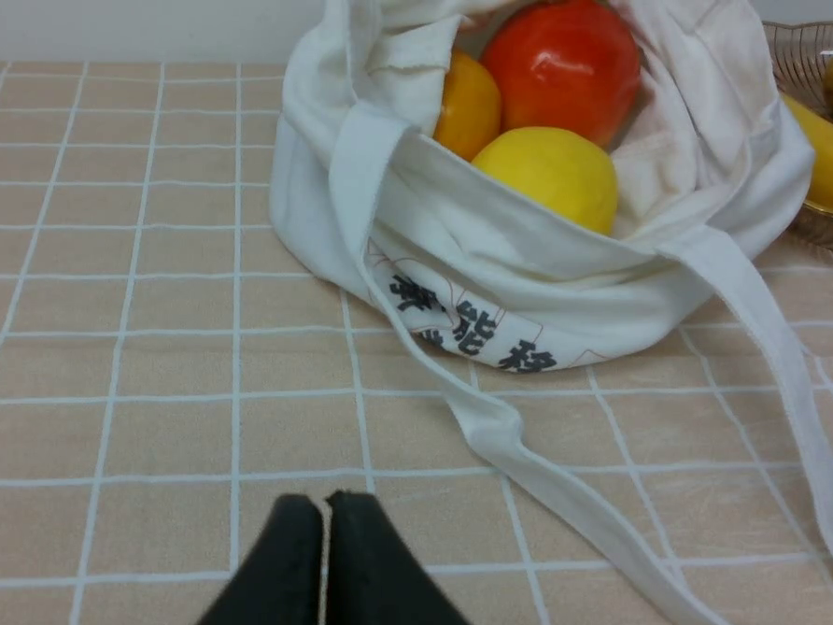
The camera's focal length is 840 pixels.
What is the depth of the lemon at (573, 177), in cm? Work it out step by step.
Actual span: about 5.4 cm
Edge pixels: (499, 136), (617, 202)
Apparent span = sqrt((617 - 499)^2 + (202 - 136)^2) = 135 px
Distance = focal length * actual span / apparent span = 840 * 5.4 / 135 = 33.6 cm
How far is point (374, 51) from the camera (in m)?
0.349
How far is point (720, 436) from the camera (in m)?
0.315
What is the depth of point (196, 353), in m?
0.334
